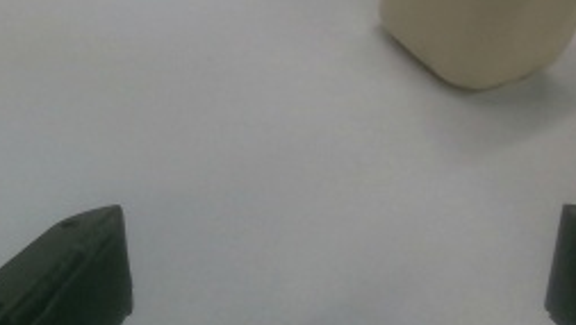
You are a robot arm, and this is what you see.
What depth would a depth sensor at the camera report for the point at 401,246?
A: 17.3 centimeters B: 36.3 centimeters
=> A: 17.3 centimeters
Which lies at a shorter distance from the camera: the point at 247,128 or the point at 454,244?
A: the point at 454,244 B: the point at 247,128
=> A: the point at 454,244
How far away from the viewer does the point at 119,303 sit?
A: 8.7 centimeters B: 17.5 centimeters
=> A: 8.7 centimeters
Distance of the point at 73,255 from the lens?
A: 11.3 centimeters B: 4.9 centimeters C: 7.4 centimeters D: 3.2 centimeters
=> C: 7.4 centimeters
